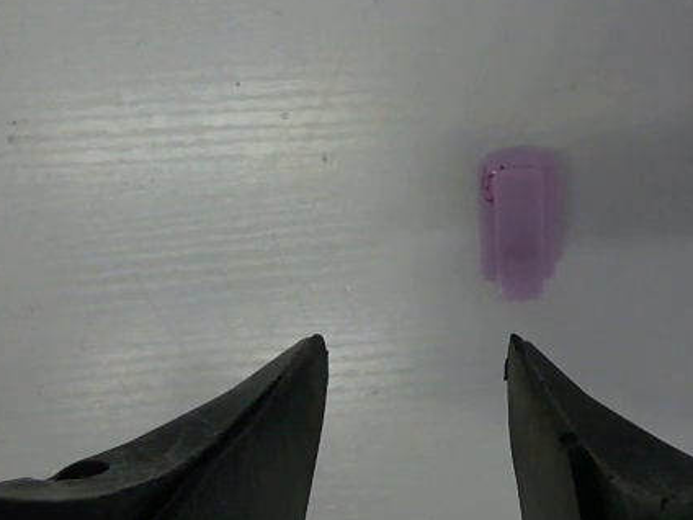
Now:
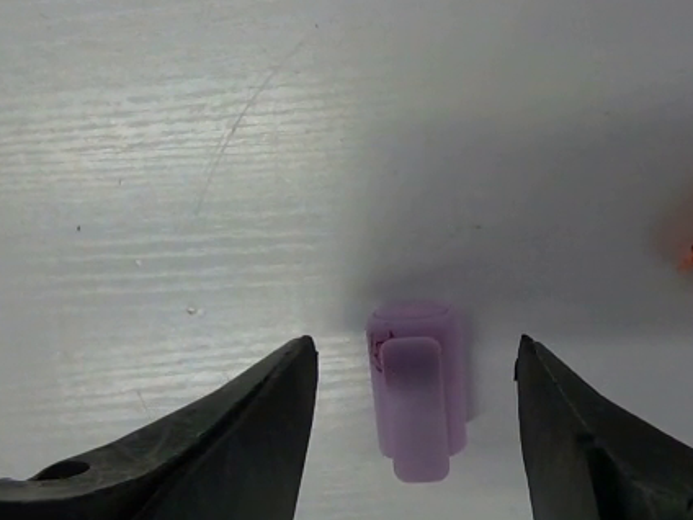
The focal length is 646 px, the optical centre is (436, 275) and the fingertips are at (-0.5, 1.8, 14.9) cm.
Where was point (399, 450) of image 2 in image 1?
[504, 269]
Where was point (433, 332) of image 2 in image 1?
[537, 167]
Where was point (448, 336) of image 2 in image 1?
[548, 169]
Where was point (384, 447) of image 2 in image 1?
[490, 268]
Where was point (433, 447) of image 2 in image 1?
[534, 266]
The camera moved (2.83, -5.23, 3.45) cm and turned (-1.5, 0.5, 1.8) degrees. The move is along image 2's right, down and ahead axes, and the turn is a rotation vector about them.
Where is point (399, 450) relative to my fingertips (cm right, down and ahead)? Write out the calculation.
Same point in image 1: (504, 269)
Lens distortion: small
With the camera's turn undone = (504, 269) rotated by (1.5, -0.5, -1.8) degrees = (498, 250)
Shift in y = 250 − 450 = -200 px
Pixels from centre = 250 − 275 = -25 px
Depth = (focal length × move down − pixels from centre × move ahead) ÷ shift = (646 × (-5.23) − (-25) × 3.45) ÷ (-200) = (-3378.58 − (-86.25)) ÷ (-200) = -3292.33 ÷ (-200) = 16.5 cm
Right of the camera = (x − centre x) × depth ÷ focal length = (399 − 436) × 16.5 ÷ 646 = -0.9 cm
Down from the camera = (y − centre y) × depth ÷ focal length = (450 − 275) × 16.5 ÷ 646 = 4.5 cm
Offset = (right, down, depth) − fingertips = (-0.9, 4.5, 16.5) − (-0.5, 1.8, 14.9) = (-0.4, 2.7, 1.6) cm
Between the fingers? no
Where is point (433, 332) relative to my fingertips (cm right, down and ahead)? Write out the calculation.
Same point in image 1: (537, 167)
Lens distortion: small
With the camera's turn undone = (537, 167) rotated by (1.5, -0.5, -1.8) degrees = (528, 147)
Shift in y = 147 − 332 = -185 px
Pixels from centre = 147 − 275 = -128 px
Depth = (focal length × move down − pixels from centre × move ahead) ÷ shift = (646 × (-5.23) − (-128) × 3.45) ÷ (-185) = (-3378.58 − (-441.6)) ÷ (-185) = -2936.98 ÷ (-185) = 15.9 cm
Right of the camera = (x − centre x) × depth ÷ focal length = (433 − 436) × 15.9 ÷ 646 = -0.1 cm
Down from the camera = (y − centre y) × depth ÷ focal length = (332 − 275) × 15.9 ÷ 646 = 1.4 cm
Offset = (right, down, depth) − fingertips = (-0.1, 1.4, 15.9) − (-0.5, 1.8, 14.9) = (0.4, -0.4, 1.0) cm
Between the fingers? maybe
